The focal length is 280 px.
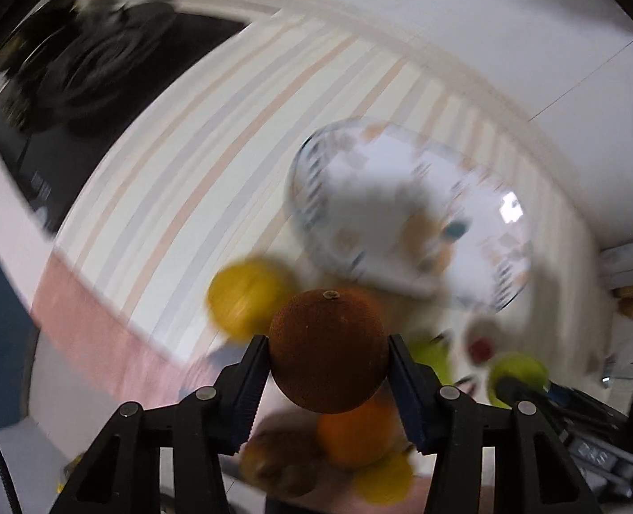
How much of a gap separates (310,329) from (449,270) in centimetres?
20.1

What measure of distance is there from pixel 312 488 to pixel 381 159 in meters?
0.307

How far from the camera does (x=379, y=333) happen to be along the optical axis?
0.352ft

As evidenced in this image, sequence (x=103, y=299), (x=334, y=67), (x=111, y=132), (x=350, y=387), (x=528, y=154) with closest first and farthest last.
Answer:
1. (x=350, y=387)
2. (x=103, y=299)
3. (x=111, y=132)
4. (x=334, y=67)
5. (x=528, y=154)

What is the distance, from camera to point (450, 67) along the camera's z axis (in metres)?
0.286

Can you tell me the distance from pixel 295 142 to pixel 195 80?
6.48 inches

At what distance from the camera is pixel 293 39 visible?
0.298m

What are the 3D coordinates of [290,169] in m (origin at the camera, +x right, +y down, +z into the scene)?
(-0.026, -0.085, 0.256)

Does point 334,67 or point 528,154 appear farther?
point 528,154

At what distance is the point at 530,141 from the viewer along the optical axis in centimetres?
30.2

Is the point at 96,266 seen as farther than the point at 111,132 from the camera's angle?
No

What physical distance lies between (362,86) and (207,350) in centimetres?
34.1

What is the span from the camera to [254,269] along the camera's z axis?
0.585ft

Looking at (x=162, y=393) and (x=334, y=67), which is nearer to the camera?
(x=162, y=393)

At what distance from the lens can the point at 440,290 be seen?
0.750ft

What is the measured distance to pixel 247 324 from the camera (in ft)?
0.559

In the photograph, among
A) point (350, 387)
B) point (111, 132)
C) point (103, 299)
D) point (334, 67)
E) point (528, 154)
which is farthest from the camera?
point (528, 154)

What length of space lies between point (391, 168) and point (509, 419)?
0.251 metres

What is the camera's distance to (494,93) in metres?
0.284

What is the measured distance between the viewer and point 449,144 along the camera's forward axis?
0.296 meters

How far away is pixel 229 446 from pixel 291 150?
0.840ft

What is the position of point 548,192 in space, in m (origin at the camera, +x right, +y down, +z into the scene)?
(0.378, -0.111, 0.321)

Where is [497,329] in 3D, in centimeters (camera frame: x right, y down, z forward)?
(20.8, 8.2, 25.8)
